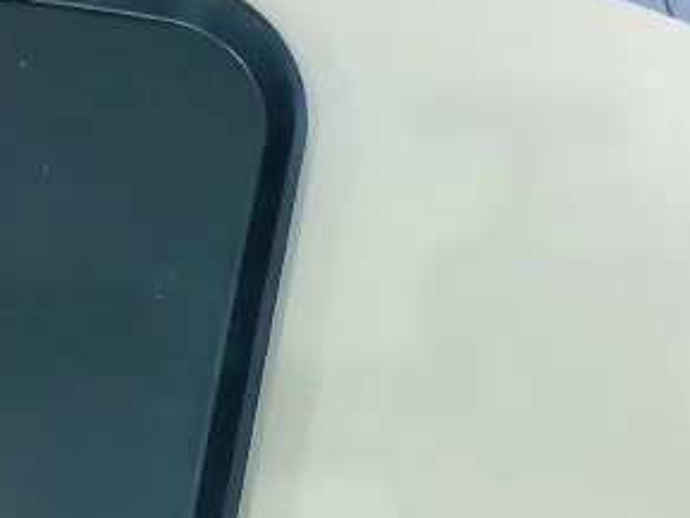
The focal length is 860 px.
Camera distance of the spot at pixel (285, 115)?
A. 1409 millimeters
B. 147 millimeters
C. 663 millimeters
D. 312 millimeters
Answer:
D
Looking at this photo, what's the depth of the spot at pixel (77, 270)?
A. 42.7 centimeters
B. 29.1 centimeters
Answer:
B
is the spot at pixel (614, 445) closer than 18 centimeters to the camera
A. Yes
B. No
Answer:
B
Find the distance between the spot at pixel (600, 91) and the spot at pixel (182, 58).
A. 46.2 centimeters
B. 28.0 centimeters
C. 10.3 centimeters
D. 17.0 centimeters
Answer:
D
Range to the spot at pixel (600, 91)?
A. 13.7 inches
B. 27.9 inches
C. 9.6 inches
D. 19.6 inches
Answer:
A
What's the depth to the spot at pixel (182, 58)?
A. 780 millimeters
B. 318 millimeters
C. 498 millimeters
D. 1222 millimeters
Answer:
B
